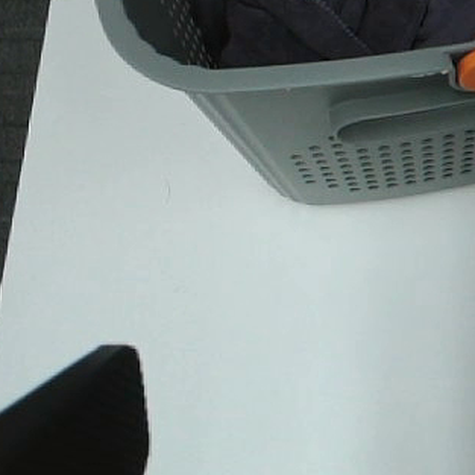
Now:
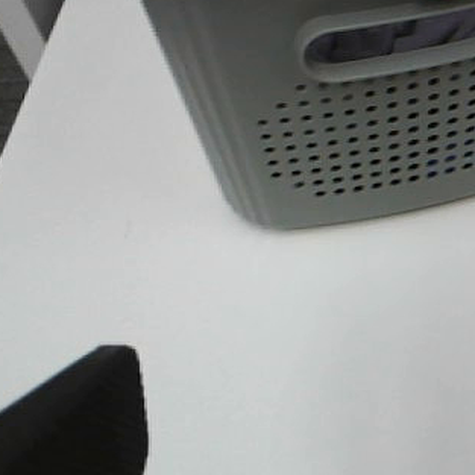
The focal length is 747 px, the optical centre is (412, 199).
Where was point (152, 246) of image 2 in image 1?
[195, 213]
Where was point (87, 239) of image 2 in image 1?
[133, 201]
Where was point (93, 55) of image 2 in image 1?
out of view
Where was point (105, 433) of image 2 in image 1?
on the gripper
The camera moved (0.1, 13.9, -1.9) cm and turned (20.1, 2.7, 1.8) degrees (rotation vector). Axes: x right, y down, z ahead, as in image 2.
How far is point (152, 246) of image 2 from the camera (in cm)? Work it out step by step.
Same point in image 1: (195, 213)
Lens distortion: small
Without the rotation = (195, 213) rotated by (-20.1, -2.7, -1.8) degrees = (143, 499)
Shift in y = 499 - 246 = 253 px
Pixels from centre = 499 - 199 = 300 px
Depth = (focal length × move down - pixels from centre × move ahead) / shift = (747 × 13.9 - 300 × (-1.9)) / 253 = (10383.3 - (-570)) / 253 = 10953.3 / 253 = 43.3 cm
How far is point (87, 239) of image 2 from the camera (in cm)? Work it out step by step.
Same point in image 1: (133, 201)
Lens distortion: small
Without the rotation = (133, 201) rotated by (-20.1, -2.7, -1.8) degrees = (75, 488)
Shift in y = 488 - 239 = 249 px
Pixels from centre = 488 - 199 = 289 px
Depth = (focal length × move down - pixels from centre × move ahead) / shift = (747 × 13.9 - 289 × (-1.9)) / 249 = (10383.3 - (-549.1)) / 249 = 10932.4 / 249 = 43.9 cm
